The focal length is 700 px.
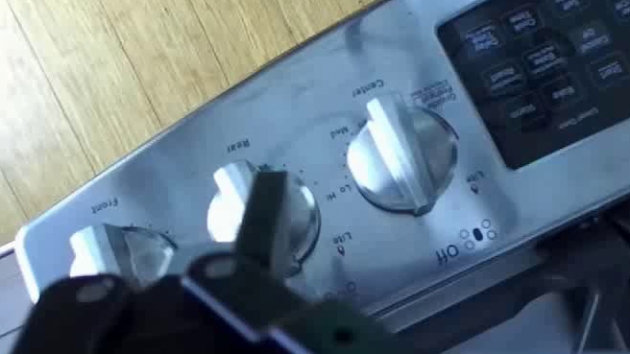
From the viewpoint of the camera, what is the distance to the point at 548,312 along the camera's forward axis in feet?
1.137

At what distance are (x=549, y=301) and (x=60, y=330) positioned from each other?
0.286 m

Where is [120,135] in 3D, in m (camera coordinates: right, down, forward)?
(-0.469, -0.102, 1.720)

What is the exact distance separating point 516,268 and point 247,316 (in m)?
0.256

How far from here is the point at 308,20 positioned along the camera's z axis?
1.733m

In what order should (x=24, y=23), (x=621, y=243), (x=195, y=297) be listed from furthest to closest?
1. (x=24, y=23)
2. (x=621, y=243)
3. (x=195, y=297)

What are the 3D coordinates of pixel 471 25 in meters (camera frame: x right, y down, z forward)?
(0.077, -0.075, 0.340)

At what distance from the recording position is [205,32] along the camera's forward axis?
1.710m

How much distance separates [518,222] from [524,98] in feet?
0.198

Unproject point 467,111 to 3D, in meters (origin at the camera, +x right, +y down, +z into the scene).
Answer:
(0.074, -0.032, 0.338)

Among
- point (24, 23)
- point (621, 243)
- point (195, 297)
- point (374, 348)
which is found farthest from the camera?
point (24, 23)

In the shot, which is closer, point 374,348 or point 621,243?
point 374,348

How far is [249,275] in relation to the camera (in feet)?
0.383

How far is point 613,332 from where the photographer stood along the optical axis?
34.9 centimetres

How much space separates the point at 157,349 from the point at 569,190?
265 mm

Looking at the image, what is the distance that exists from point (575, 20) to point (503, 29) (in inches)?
1.50

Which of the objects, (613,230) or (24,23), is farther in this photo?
(24,23)

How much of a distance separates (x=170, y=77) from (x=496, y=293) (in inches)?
58.23

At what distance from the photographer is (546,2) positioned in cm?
34.3

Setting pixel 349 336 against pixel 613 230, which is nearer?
pixel 349 336

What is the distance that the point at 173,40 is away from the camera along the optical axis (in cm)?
170.5

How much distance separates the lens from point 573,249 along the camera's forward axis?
0.333 meters

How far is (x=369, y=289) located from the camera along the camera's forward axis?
0.334 metres
